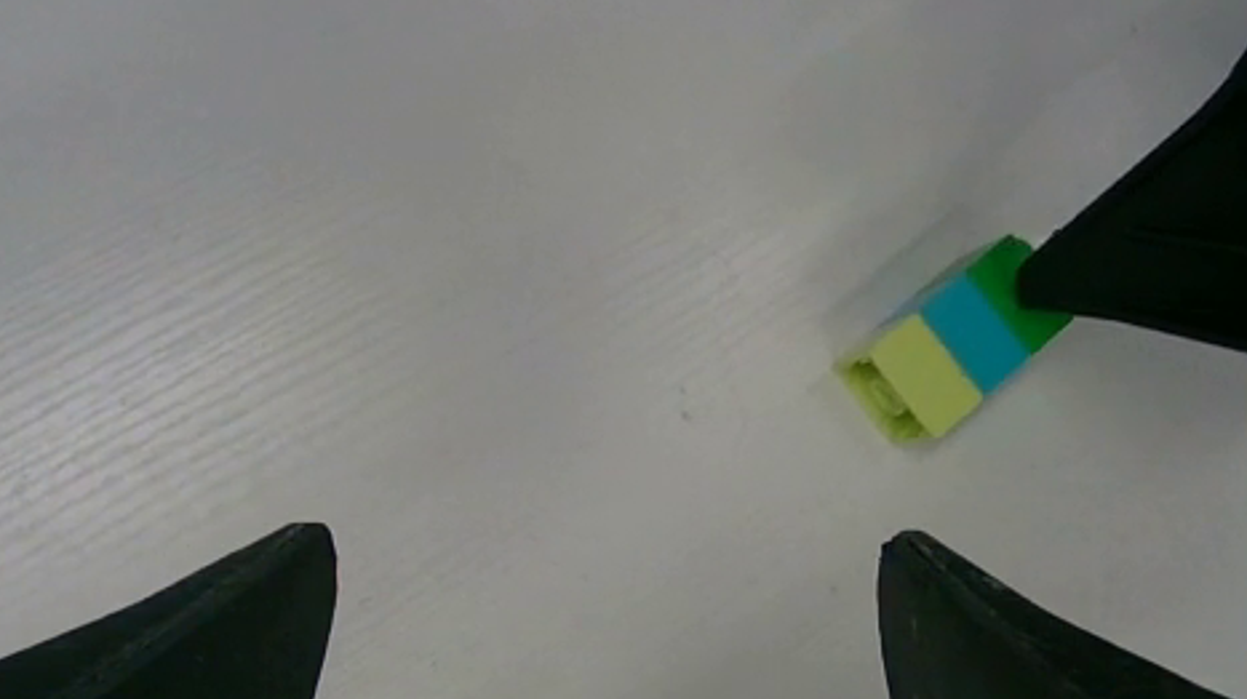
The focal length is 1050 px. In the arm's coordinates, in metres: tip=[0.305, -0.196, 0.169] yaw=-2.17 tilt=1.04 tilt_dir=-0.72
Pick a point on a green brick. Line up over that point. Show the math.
Green brick: pixel (994, 270)
Where the gripper would land: (513, 567)
Error right in the image ≈ 0.130 m
Error up in the image ≈ 0.084 m
Image right, in the arm's axes = (cos(yaw), sin(yaw)) = (cos(-2.17), sin(-2.17)) = (-0.564, -0.826)
Image up, in the arm's axes = (-sin(yaw), cos(yaw)) = (0.826, -0.564)
Move = error right × image right + error up × image up = 0.130 × (-0.564, -0.826) + 0.084 × (0.826, -0.564) = (-0.004, -0.155) m
New position = tip + move = (0.305, -0.196) + (-0.004, -0.155) = (0.301, -0.351) m
Distance to move = √((-0.004)² + (-0.155)²) = 0.155 m
Lined up to begin with (within 0.02 m)? 0.155 ≥ 0.02, so no
